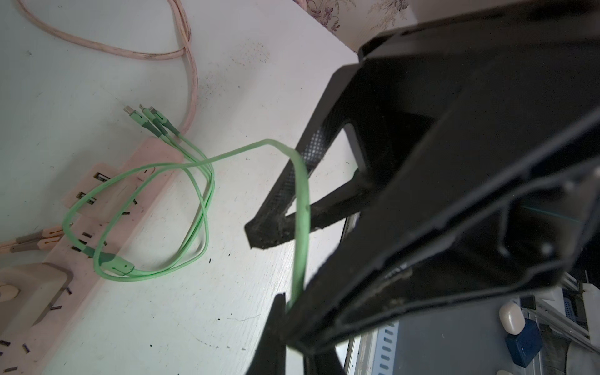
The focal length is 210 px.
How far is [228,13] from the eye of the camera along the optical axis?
13.88 inches

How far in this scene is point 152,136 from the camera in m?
0.24

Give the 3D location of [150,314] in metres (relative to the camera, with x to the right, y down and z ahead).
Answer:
(-0.154, 0.128, 0.222)

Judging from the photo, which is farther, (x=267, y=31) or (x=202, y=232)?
(x=267, y=31)

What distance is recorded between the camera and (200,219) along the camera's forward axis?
0.26 m

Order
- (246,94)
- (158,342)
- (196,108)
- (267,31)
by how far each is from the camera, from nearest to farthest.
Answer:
(158,342) → (196,108) → (246,94) → (267,31)

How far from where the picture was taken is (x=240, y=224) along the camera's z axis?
0.922 ft

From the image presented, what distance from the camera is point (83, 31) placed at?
0.26m

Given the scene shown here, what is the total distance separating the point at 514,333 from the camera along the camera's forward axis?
17.01 inches

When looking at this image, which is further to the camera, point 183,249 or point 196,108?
point 196,108

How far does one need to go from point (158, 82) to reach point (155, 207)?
15.7 centimetres

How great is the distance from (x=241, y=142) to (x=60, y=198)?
0.653ft

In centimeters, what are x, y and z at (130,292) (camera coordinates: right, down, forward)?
(-17.4, 10.5, 22.0)

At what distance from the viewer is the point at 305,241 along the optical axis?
7.5 centimetres

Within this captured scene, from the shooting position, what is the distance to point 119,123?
0.25 metres

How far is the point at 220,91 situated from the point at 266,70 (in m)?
0.09

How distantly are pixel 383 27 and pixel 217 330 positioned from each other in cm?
61.7
